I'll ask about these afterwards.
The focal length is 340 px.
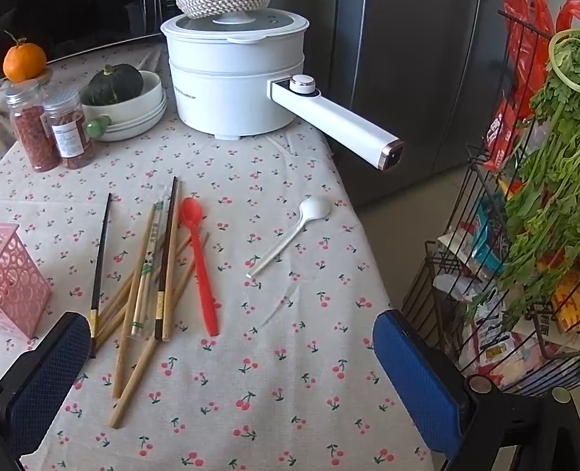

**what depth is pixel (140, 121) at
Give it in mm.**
480 millimetres

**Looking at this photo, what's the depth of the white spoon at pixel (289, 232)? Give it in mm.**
391 millimetres

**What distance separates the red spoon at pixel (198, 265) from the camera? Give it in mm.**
341 millimetres

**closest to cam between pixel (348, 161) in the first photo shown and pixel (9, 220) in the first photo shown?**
Pixel (9, 220) in the first photo shown

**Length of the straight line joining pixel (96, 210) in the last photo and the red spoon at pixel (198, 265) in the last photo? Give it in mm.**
175 millimetres

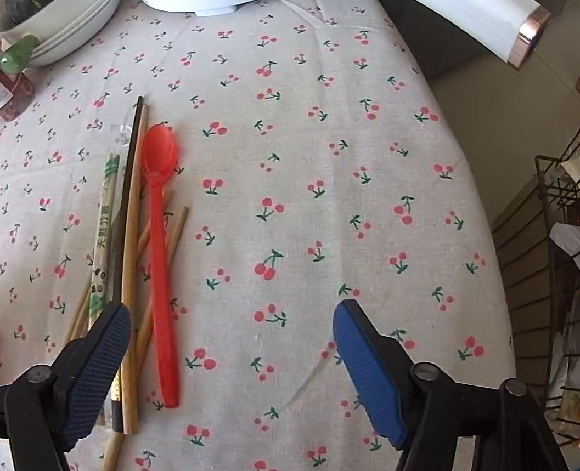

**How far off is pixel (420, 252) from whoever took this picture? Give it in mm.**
182 millimetres

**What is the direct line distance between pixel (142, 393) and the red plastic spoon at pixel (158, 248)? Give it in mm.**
90 millimetres

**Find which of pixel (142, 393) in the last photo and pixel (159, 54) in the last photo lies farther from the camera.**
Pixel (159, 54) in the last photo

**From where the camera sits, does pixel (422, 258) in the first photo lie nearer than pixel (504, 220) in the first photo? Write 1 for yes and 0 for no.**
0

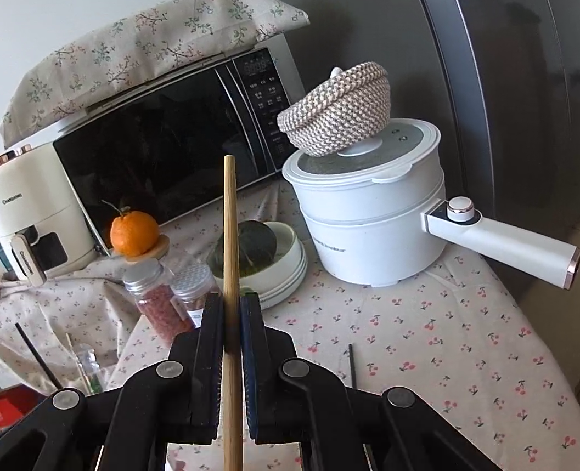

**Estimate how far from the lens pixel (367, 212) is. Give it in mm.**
402 millimetres

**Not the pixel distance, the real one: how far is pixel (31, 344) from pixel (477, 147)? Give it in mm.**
944 millimetres

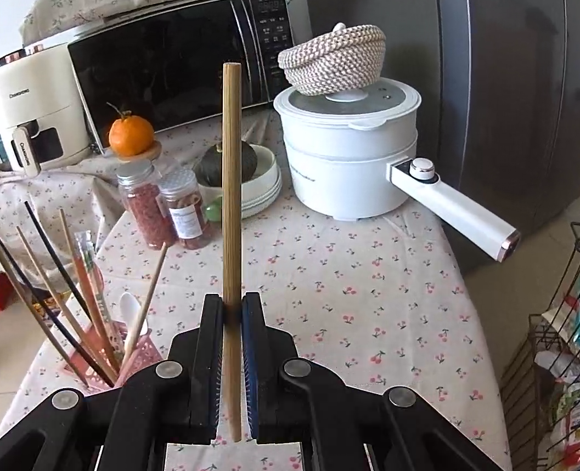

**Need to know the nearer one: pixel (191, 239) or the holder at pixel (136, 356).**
The holder at pixel (136, 356)

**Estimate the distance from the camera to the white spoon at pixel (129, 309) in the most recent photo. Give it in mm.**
272 millimetres

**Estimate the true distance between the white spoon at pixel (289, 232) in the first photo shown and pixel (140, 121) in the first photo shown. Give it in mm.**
308 millimetres

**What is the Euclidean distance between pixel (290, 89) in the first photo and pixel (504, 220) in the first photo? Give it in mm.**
315 millimetres

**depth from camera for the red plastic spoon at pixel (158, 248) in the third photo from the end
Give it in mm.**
192 millimetres

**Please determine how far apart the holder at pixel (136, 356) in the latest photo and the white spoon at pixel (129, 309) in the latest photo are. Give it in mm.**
44 millimetres

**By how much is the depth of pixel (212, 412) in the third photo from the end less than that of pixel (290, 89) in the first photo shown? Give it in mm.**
262 millimetres

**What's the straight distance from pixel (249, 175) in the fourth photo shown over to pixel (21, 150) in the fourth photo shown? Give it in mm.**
492 millimetres

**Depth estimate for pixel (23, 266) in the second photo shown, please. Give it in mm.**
204 millimetres

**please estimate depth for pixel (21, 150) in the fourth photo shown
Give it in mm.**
523 millimetres

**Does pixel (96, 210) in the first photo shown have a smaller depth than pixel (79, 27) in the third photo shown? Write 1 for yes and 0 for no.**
1

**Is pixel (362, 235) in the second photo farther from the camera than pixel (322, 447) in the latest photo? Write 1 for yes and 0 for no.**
1

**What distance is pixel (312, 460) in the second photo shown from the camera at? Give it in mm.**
150 millimetres

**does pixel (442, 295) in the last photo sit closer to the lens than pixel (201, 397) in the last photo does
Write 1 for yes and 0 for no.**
0

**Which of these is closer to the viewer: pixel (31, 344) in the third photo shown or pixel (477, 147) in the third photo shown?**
Pixel (477, 147) in the third photo shown

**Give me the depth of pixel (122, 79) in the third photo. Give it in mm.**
472 millimetres

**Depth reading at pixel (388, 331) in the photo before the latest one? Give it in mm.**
401 millimetres

